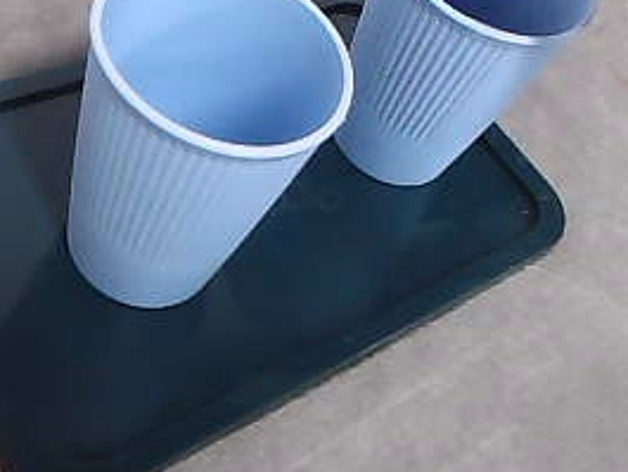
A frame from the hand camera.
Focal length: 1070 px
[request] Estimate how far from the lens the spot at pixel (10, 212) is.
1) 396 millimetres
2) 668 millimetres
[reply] 1
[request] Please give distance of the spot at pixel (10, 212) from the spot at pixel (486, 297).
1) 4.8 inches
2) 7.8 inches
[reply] 2
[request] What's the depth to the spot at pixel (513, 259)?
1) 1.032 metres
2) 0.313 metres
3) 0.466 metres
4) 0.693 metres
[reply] 3
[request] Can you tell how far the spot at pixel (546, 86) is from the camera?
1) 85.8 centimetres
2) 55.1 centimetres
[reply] 2
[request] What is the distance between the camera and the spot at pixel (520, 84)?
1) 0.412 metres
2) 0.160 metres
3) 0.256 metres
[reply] 1
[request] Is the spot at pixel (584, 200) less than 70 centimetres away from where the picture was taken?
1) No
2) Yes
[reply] 2
